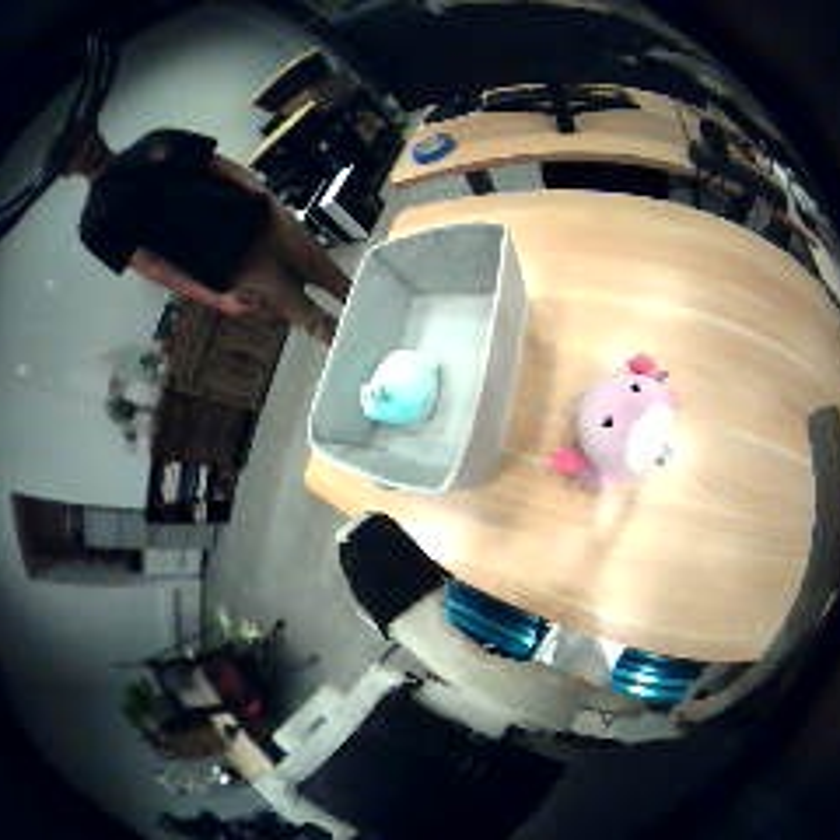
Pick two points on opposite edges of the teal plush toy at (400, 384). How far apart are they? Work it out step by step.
Physical size ≈ 11.3 cm
Edges: (400, 351), (400, 425)
Apparent size = 425 − 351 = 74 px
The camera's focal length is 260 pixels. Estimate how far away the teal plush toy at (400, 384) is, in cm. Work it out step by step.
Distance from the camera = focal length × physical size ÷ apparent size = 260 × 11.3 ÷ 74 = 39.7 cm
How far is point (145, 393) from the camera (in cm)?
159.1
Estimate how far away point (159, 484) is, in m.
1.77
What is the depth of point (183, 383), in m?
1.63
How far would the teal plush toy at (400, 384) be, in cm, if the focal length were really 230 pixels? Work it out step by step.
Distance from the camera = focal length × physical size ÷ apparent size = 230 × 11.3 ÷ 74 = 35.1 cm
